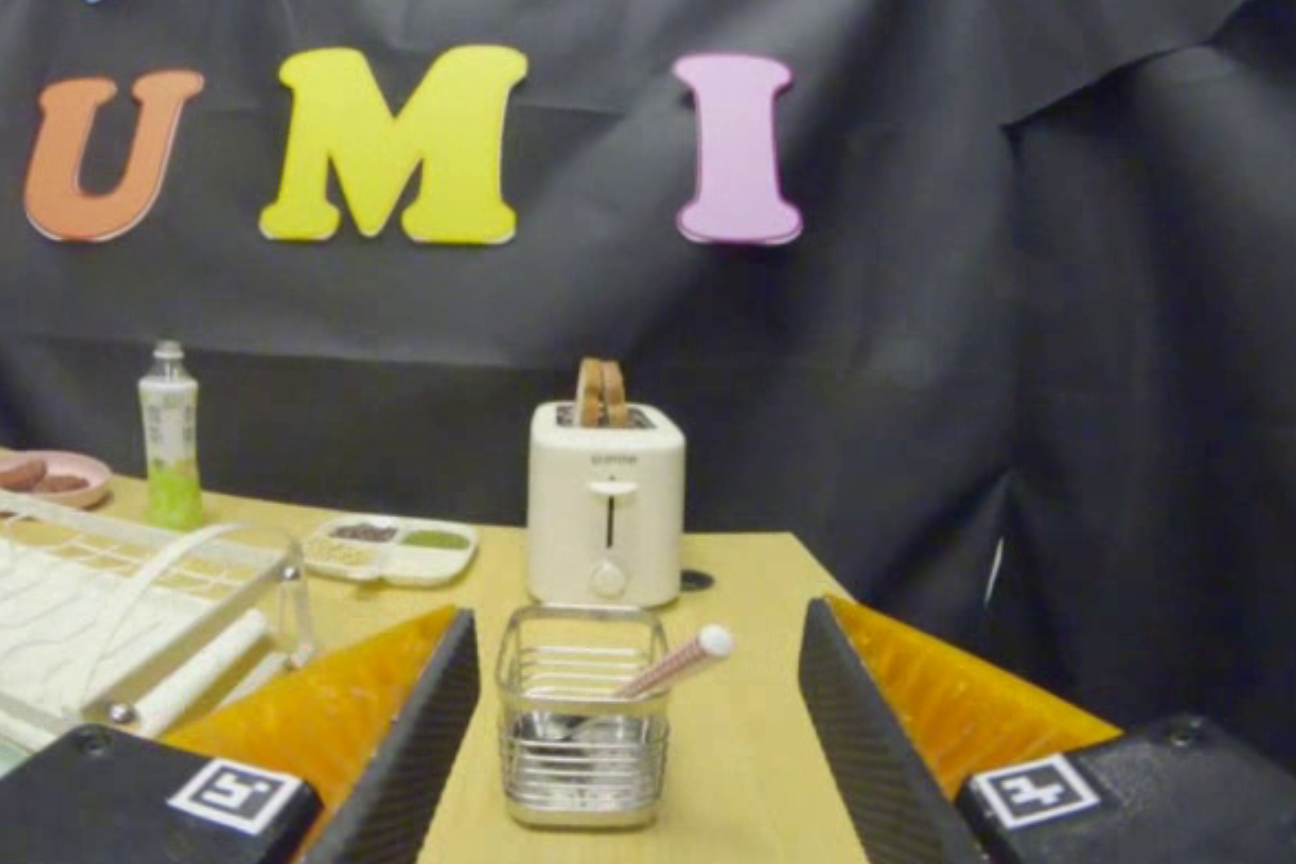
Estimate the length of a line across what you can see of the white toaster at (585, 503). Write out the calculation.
Actual size ≈ 11.7 cm
Edge pixels: (528, 502), (684, 506)
Size in the image = √((684 - 528)² + (506 - 502)²) = 156 px
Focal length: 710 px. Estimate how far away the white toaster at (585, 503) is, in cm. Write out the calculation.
Distance = focal length × actual size / size in the image = 710 × 11.7 / 156 = 53.2 cm
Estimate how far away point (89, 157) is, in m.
0.768
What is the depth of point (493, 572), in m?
0.584
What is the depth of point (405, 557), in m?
0.570
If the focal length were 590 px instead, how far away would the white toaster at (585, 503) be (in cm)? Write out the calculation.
Distance = focal length × actual size / size in the image = 590 × 11.7 / 156 = 44.2 cm
